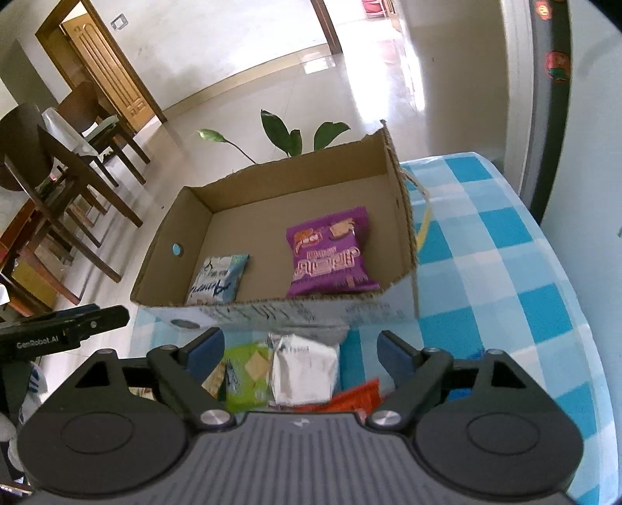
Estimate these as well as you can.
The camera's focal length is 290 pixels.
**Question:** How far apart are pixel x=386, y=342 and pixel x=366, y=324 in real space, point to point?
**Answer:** 141mm

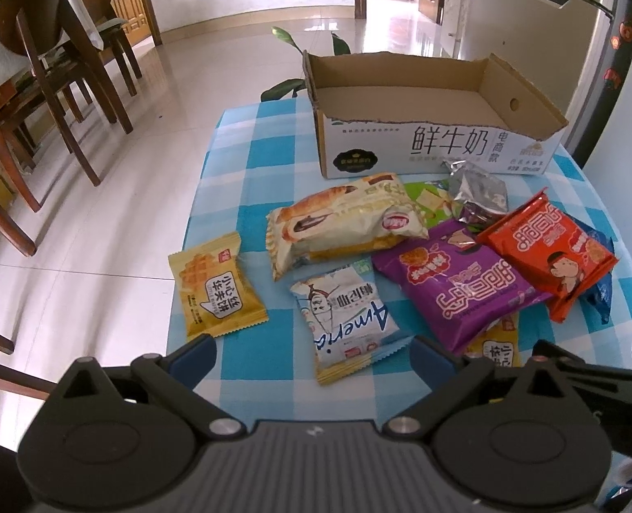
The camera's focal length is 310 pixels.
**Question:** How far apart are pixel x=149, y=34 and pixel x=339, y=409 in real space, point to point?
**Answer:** 3836mm

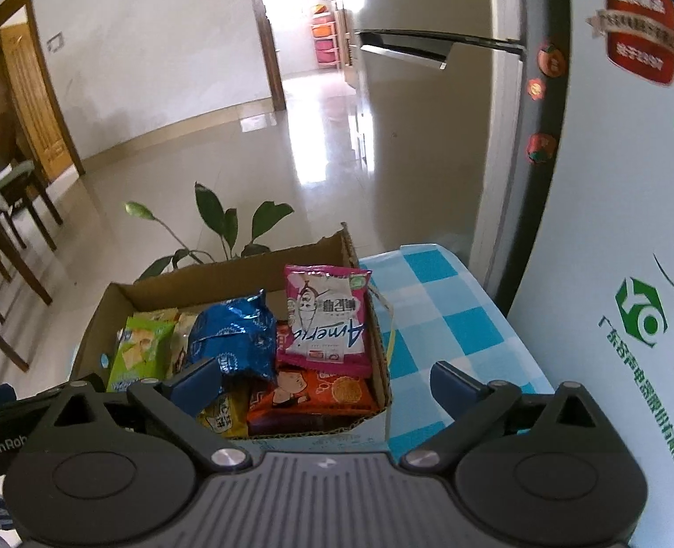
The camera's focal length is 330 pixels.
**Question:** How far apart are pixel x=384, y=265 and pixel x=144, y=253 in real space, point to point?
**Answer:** 969mm

